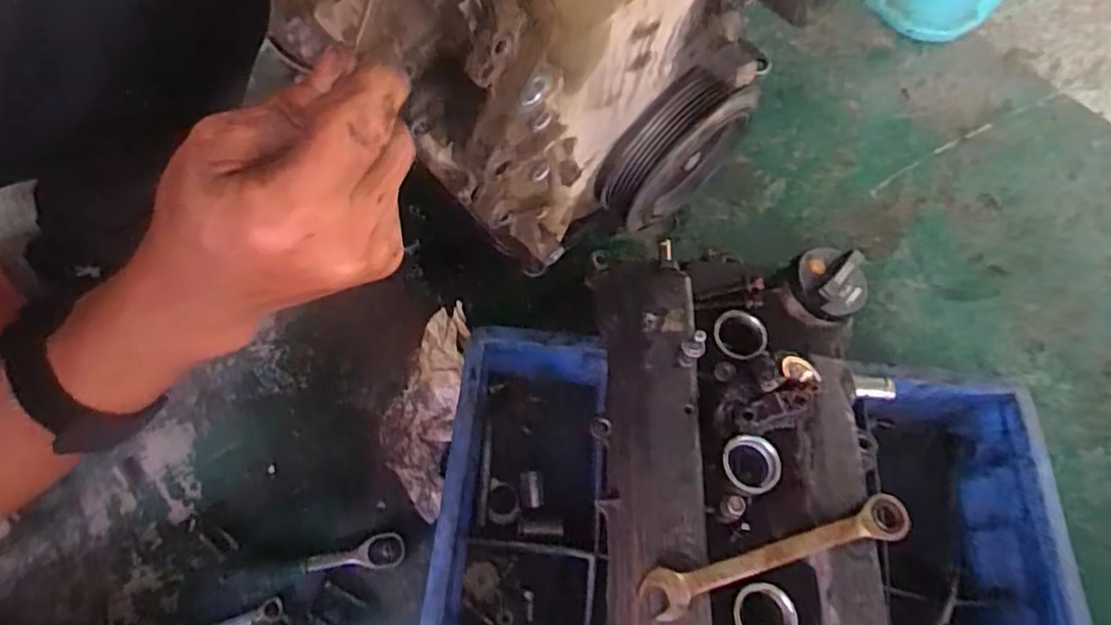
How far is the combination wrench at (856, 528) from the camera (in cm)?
39.6
